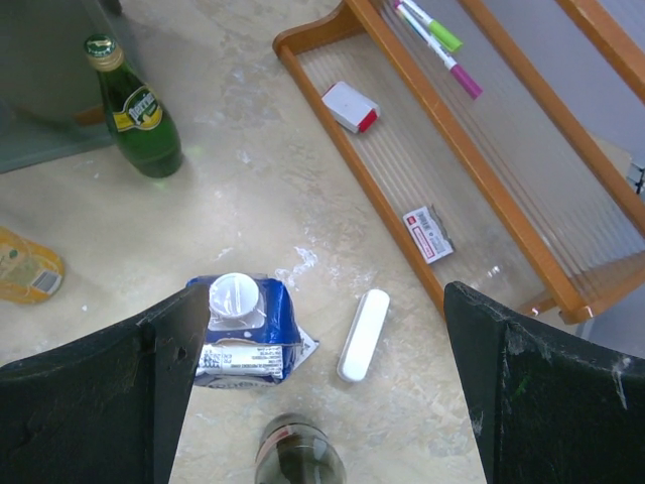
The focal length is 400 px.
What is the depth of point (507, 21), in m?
0.48
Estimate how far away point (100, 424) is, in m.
0.08
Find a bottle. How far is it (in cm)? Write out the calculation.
Location: (142, 128)
Edge pixels: (106, 119), (152, 93)
Span in pixels = √((152 - 106)² + (119 - 93)²) = 53 px
Physical span ≈ 5.4 cm
Depth = focal length × physical span / span in pixels = 400 × 5.4 / 53 = 40.8 cm
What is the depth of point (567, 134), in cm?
40.7
